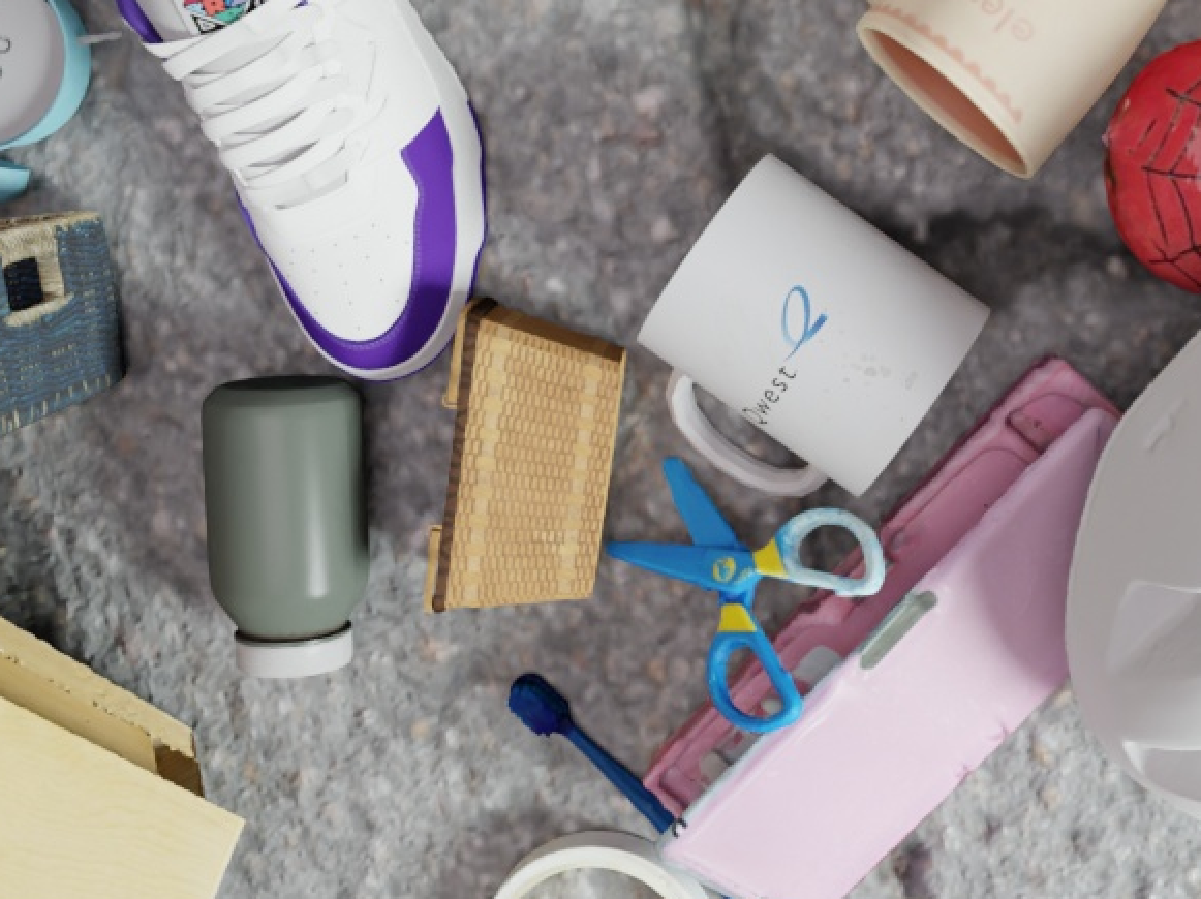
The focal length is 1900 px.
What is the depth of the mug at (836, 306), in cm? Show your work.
Edge pixels: (680, 263), (916, 430)
Physical size parallel to the image plane ~ 10.5 cm
Size in pixels = sqrt((916 - 680)**2 + (430 - 263)**2) = 289 px
Distance = focal length * physical size / size in pixels = 1900 * 10.5 / 289 = 69.0 cm
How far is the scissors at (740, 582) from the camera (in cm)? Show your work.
Edge pixels: (664, 460), (876, 593)
Physical size parallel to the image plane ~ 9.2 cm
Size in pixels = sqrt((876 - 664)**2 + (593 - 460)**2) = 250 px
Distance = focal length * physical size / size in pixels = 1900 * 9.2 / 250 = 69.9 cm
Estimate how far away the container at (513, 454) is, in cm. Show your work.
Edge pixels: (489, 299), (447, 611)
Physical size parallel to the image plane ~ 11.8 cm
Size in pixels = sqrt((489 - 447)**2 + (611 - 299)**2) = 315 px
Distance = focal length * physical size / size in pixels = 1900 * 11.8 / 315 = 71.2 cm
